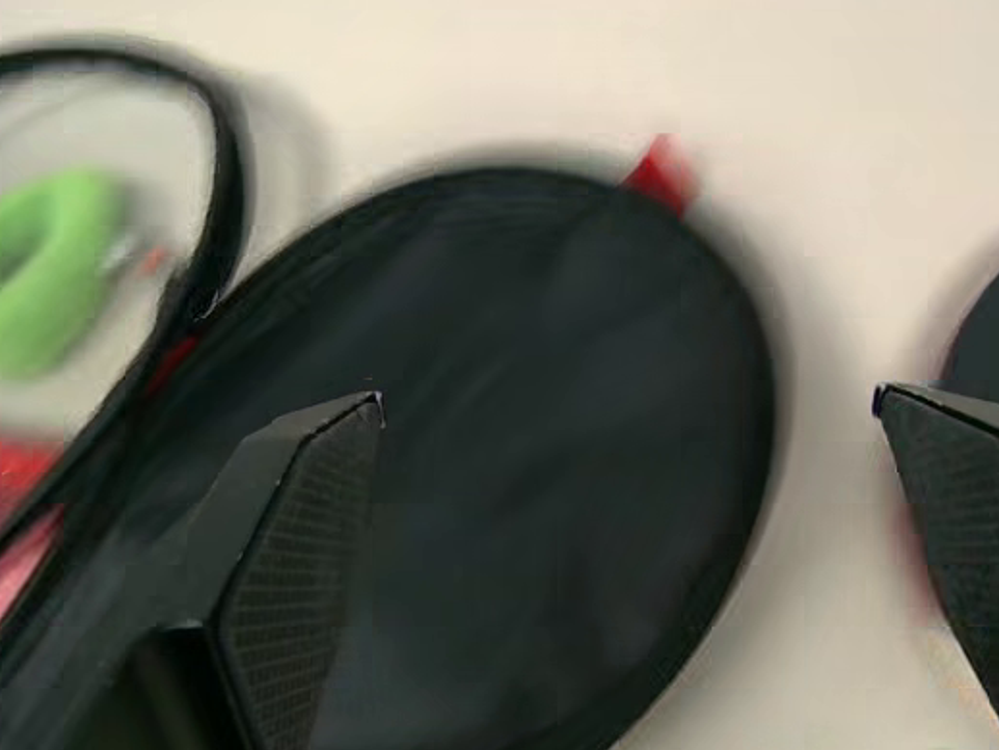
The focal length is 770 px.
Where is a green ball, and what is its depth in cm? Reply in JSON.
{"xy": [24, 276], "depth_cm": 24.9}
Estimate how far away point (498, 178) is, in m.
0.247
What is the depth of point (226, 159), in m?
0.263
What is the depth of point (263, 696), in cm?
6.5
